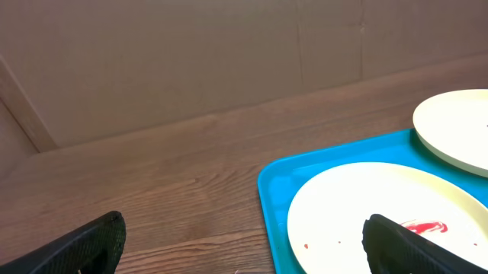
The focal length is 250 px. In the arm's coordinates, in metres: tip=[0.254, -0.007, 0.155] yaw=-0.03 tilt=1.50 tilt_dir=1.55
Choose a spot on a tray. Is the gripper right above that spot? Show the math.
Tray: pixel (276, 190)
Where the gripper would land: below the picture
Error right in the picture ≈ 0.011 m
Error up in the picture ≈ 0.187 m
Picture right, in the arm's axes = (cos(yaw), sin(yaw)) = (cos(-0.03), sin(-0.03)) = (1.000, -0.030)
Picture up, in the arm's axes = (-sin(yaw), cos(yaw)) = (0.030, 1.000)
Move = error right × picture right + error up × picture up = 0.011 × (1.000, -0.030) + 0.187 × (0.030, 1.000) = (0.017, 0.187) m
Target = tip + move = (0.254, -0.007) + (0.017, 0.187) = (0.271, 0.180) m
Distance to move = √(0.017² + 0.187²) = 0.188 m
Lined up (within 0.02 m)? 0.188 ≥ 0.02, so no
